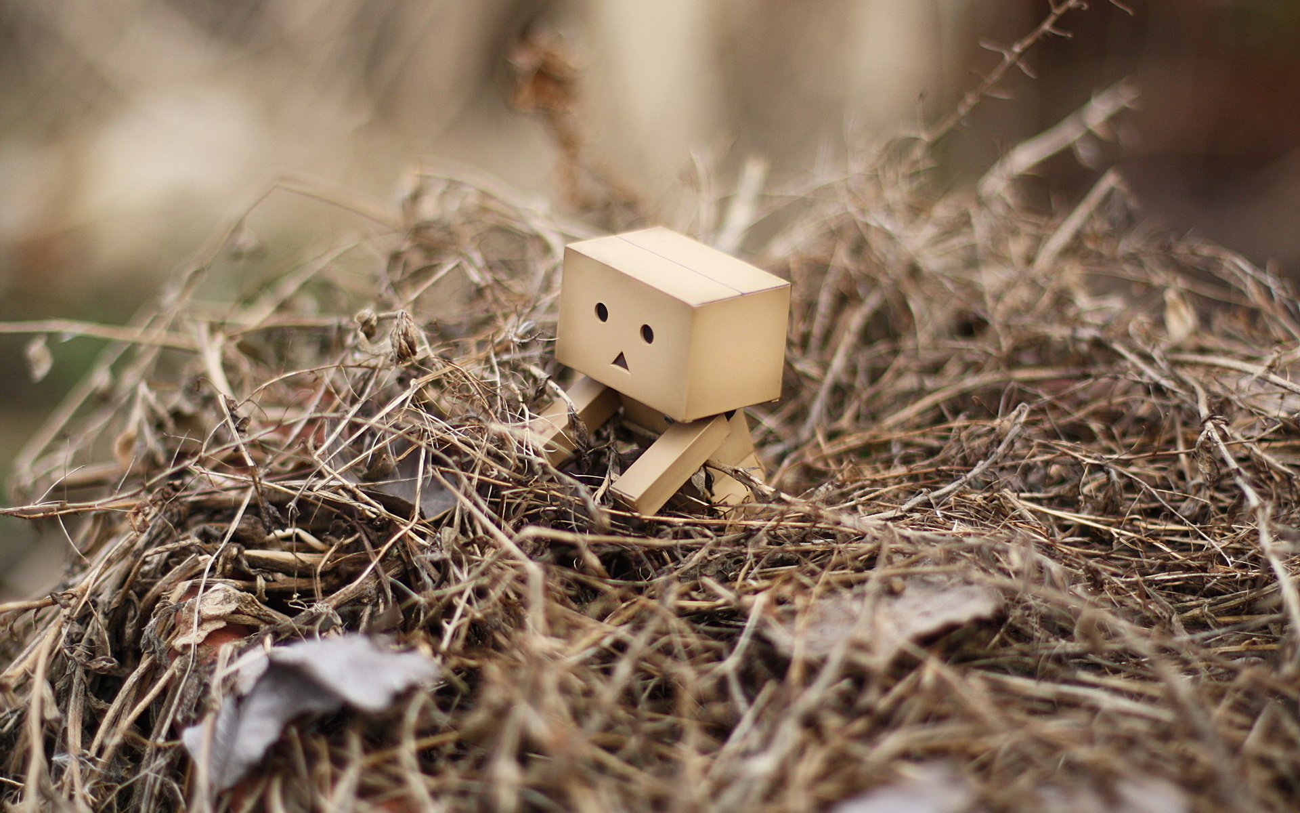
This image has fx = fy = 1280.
Input: Please report the distance between the lens and the cardboard arm at (x=668, y=463). Tell me briefly.
Output: Estimated at 0.24 meters.
Input: How wide should I open the fingers to get around the cardboard box figure at (x=667, y=358)? Tell me briefly.
Output: Best guess: 0.04 meters.
Input: What would you say the width of the cardboard arm at (x=668, y=463) is? Tell me briefly.
Output: About 0.01 meters, judging by the image.
Input: Estimate the distance between the camera and the cardboard box figure at (x=667, y=358). Tell me briefly.
Output: 0.24 meters.
